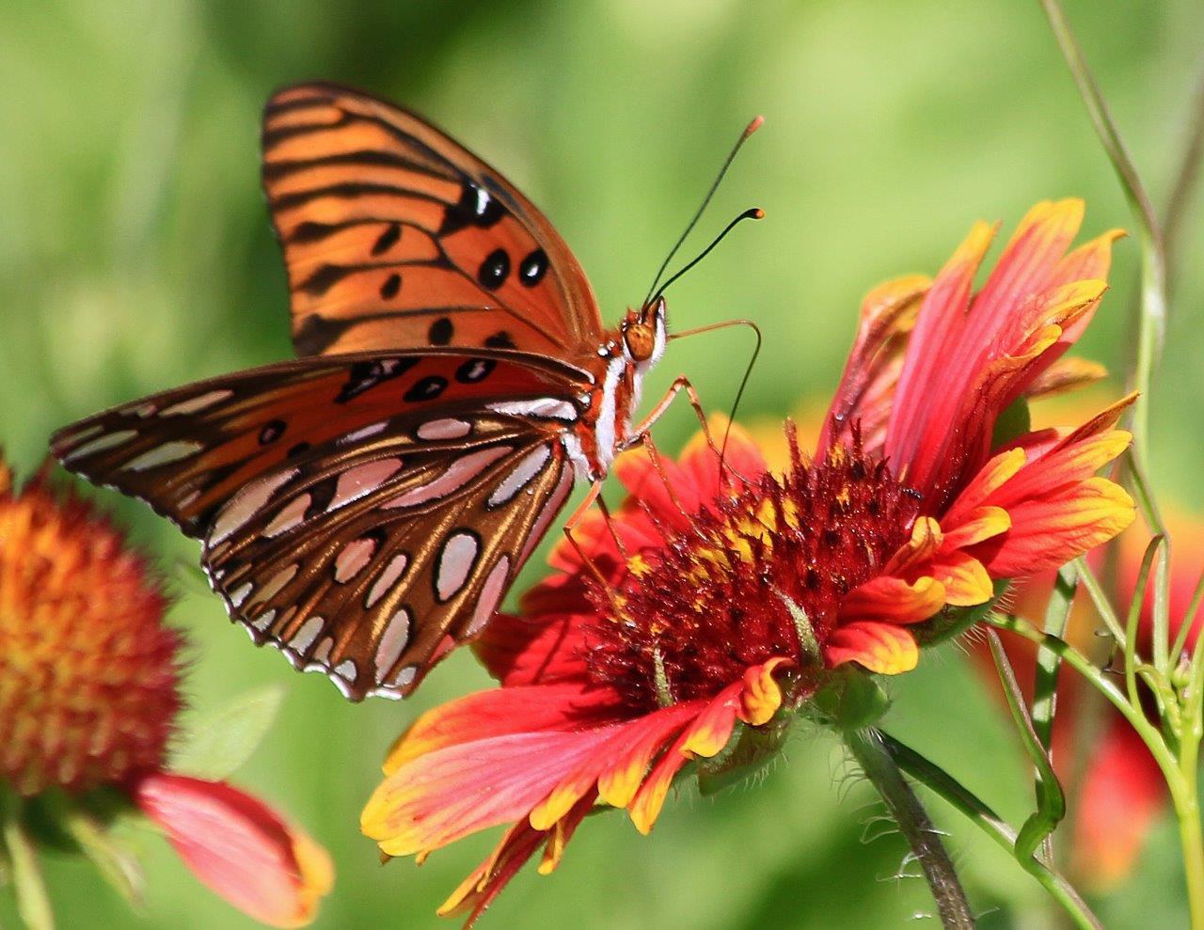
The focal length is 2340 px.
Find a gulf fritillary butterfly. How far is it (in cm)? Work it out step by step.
Position in the image: (379, 426)
Opposite edges: (293, 662), (476, 156)
Apparent size = √((476 - 293)² + (662 - 156)²) = 538 px
True size ≈ 4.3 cm
Distance = focal length · true size / apparent size = 2340 · 4.3 / 538 = 18.7 cm
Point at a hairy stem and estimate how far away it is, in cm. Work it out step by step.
Position in the image: (914, 826)
Opposite edges: (861, 732), (970, 929)
Apparent size = √((970 - 861)² + (929 - 732)²) = 225 px
True size ≈ 1.3 cm
Distance = focal length · true size / apparent size = 2340 · 1.3 / 225 = 13.5 cm
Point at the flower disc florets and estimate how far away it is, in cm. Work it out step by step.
Position in the image: (751, 579)
Opposite edges: (596, 680), (897, 482)
Apparent size = √((897 - 596)² + (680 - 482)²) = 360 px
True size ≈ 2.5 cm
Distance = focal length · true size / apparent size = 2340 · 2.5 / 360 = 16.2 cm
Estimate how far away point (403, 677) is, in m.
0.179
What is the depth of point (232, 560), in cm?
18.2
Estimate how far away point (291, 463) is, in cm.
18.1
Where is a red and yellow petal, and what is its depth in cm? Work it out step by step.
Position in the image: (471, 787)
Opposite edges: (362, 830), (613, 729)
Apparent size = √((613 - 362)² + (830 - 729)²) = 271 px
True size ≈ 1.8 cm
Distance = focal length · true size / apparent size = 2340 · 1.8 / 271 = 15.5 cm
